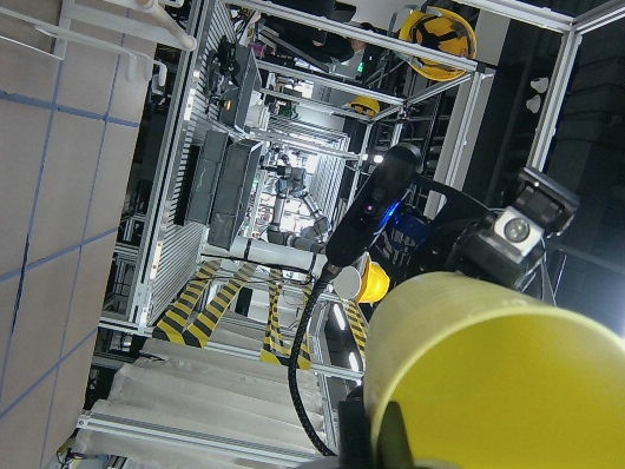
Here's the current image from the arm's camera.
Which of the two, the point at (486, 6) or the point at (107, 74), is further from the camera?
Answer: the point at (486, 6)
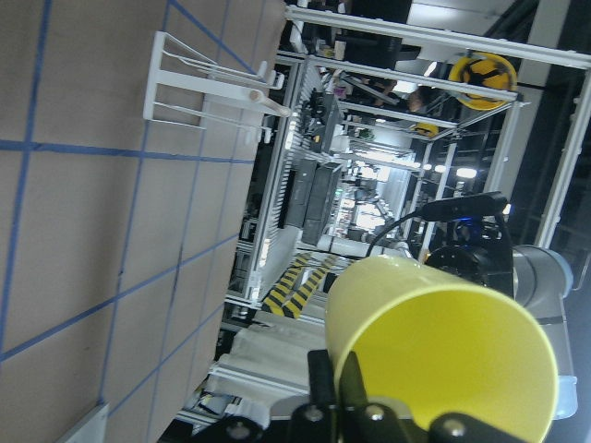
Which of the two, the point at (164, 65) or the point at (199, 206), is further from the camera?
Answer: the point at (199, 206)
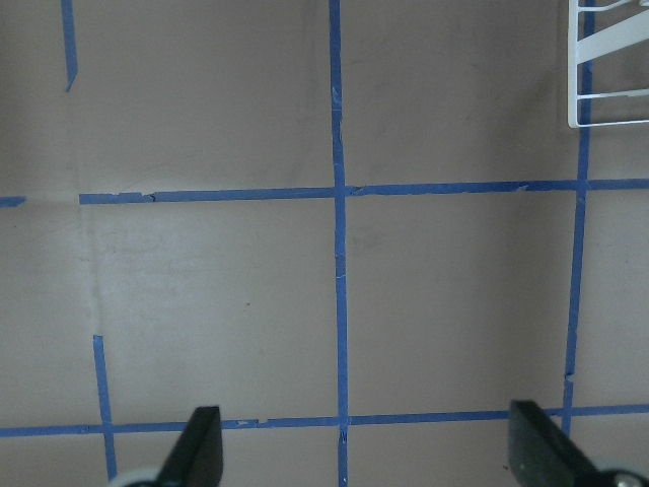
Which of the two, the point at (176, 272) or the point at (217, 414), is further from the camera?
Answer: the point at (176, 272)
